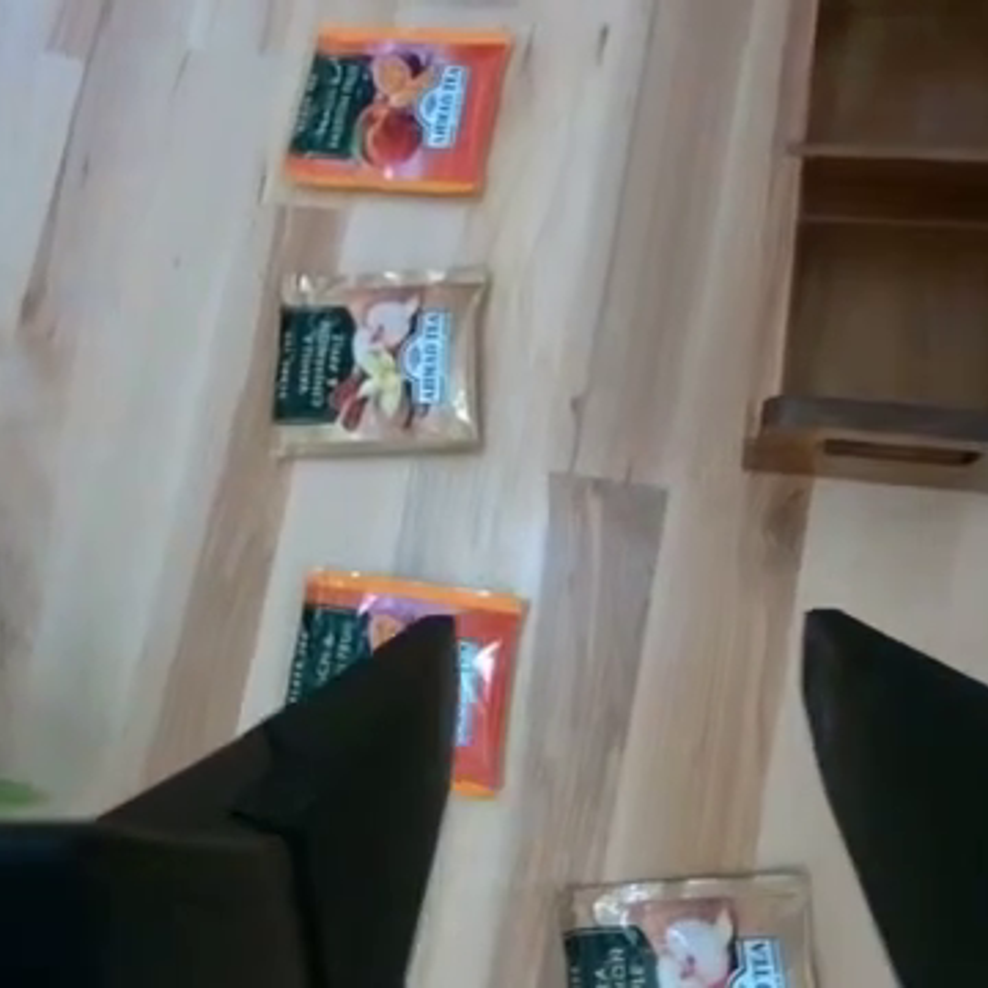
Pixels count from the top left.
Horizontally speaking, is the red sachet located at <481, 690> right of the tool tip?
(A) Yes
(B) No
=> B
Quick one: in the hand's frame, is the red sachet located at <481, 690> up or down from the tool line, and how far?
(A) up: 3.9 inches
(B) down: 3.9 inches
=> B
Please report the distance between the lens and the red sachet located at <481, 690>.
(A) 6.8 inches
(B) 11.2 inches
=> B
